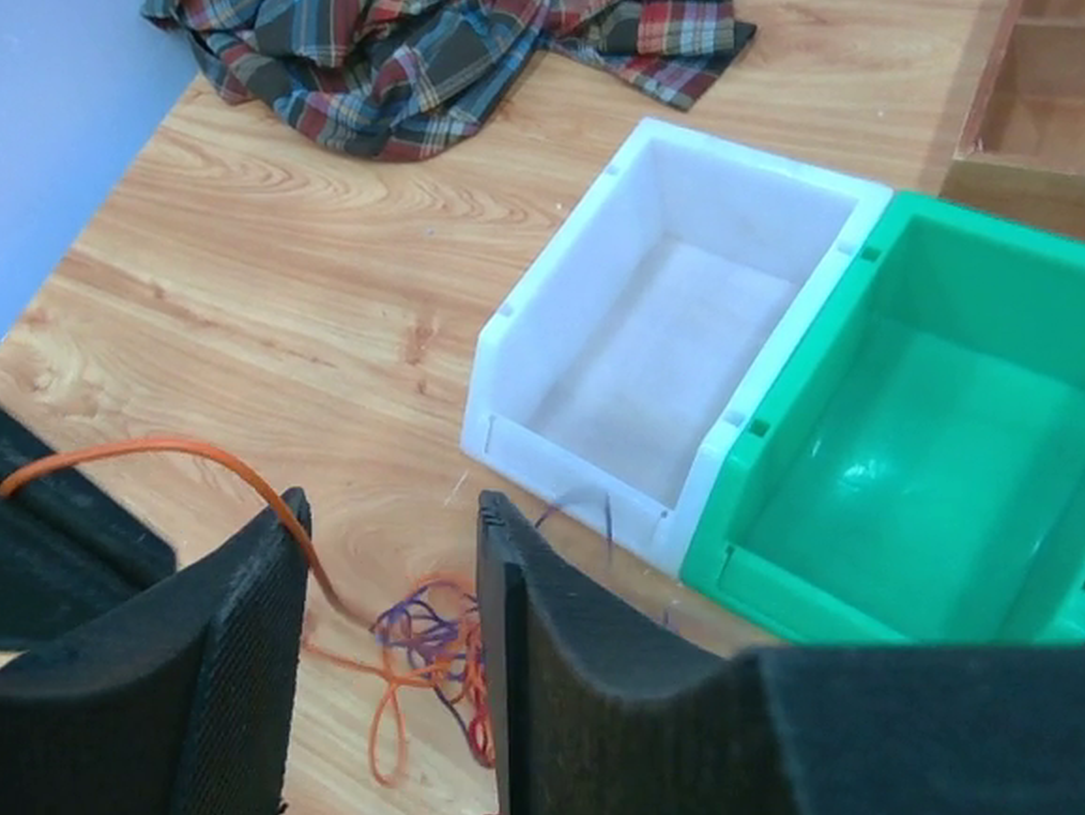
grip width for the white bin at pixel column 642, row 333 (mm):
119
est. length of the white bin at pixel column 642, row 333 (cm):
18
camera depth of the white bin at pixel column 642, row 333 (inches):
17
